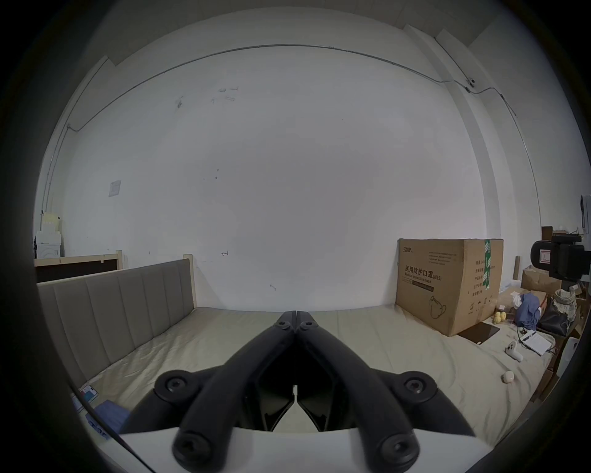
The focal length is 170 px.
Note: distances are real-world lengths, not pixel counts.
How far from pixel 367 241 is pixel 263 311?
86.8 cm

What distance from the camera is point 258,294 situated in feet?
3.719

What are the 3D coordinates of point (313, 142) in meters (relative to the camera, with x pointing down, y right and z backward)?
(-0.694, 0.129, -1.155)

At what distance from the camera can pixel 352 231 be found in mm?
1156

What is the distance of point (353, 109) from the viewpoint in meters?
1.164

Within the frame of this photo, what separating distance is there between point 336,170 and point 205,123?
3.809 feet

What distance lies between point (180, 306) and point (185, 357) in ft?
1.513

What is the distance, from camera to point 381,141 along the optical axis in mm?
1164

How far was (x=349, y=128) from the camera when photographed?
1.161m

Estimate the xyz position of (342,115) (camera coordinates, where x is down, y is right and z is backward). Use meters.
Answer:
(-0.981, 0.374, -1.162)

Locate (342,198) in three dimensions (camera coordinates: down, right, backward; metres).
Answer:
(-0.267, 0.320, -1.156)

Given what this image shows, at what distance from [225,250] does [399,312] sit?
1257 mm

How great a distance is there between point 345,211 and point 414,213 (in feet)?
1.956

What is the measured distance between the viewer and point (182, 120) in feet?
3.713

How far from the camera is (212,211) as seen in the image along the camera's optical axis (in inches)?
44.64

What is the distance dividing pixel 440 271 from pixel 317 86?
1695mm

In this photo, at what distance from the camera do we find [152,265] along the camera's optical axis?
697 millimetres

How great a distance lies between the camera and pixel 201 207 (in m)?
1.132
